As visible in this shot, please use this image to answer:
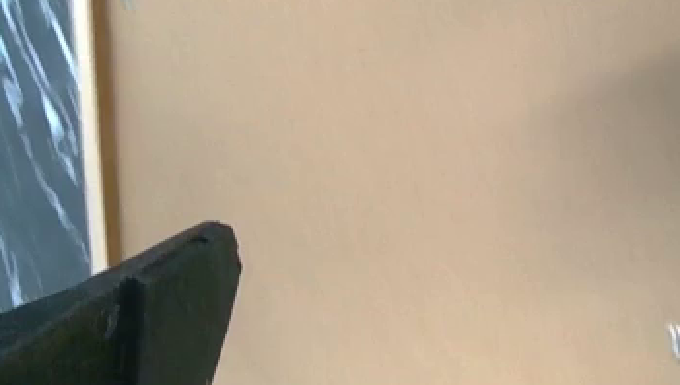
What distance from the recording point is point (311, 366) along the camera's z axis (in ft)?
1.313

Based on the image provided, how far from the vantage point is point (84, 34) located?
0.424 metres

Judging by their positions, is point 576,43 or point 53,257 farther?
point 53,257

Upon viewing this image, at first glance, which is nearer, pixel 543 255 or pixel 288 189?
pixel 543 255

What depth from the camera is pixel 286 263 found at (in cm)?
38.5

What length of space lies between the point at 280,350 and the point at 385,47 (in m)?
0.179

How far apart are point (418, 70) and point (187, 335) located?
0.171 meters

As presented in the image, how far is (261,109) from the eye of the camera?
35.7 centimetres

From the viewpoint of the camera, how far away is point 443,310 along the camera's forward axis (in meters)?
0.322

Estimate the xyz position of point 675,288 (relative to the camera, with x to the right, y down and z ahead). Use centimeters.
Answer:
(10.2, 3.0, 24.5)

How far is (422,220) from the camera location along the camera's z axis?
313 mm

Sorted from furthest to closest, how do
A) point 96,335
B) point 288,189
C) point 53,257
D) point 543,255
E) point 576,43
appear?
point 53,257
point 288,189
point 543,255
point 576,43
point 96,335

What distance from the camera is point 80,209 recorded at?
1.716 ft

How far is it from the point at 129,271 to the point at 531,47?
0.163 m

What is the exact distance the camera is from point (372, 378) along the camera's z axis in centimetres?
37.1

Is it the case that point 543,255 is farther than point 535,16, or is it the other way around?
point 543,255

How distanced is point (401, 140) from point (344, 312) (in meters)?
0.094

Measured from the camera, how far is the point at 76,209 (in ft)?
1.725

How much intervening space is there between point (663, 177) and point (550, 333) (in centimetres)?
7.7

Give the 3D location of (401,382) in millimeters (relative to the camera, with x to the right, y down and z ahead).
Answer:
(27, 78, 357)

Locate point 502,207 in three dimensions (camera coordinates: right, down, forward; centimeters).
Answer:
(5.5, 0.5, 28.2)

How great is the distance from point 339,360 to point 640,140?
0.193m

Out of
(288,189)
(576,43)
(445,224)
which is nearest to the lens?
(576,43)
